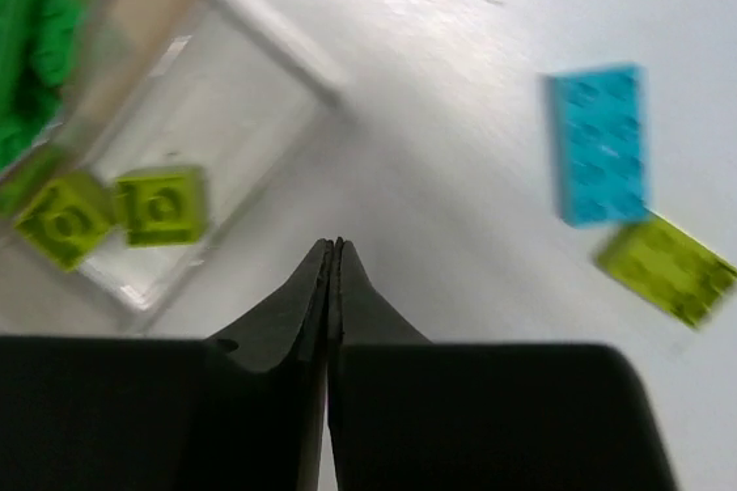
Input: After mirroring the image left-to-right, would the lime brick seen at (70, 216) sit to the right or left of the green lego seen at (660, 262)?
Output: Right.
Input: Interpolating halfway from the lime brick seen at (70, 216) toward the green lego seen at (660, 262), is the new point to the right or left of where you started?
Output: Right.
